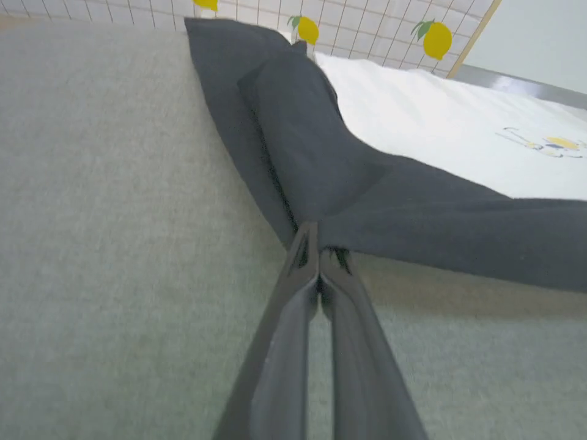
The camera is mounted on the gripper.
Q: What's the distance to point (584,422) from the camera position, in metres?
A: Depth: 0.146 metres.
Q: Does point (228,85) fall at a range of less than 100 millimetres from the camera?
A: nope
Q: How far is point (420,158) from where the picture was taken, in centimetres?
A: Roughly 23.7 centimetres from the viewpoint.
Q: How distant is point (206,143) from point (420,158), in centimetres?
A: 16.7 centimetres or so.
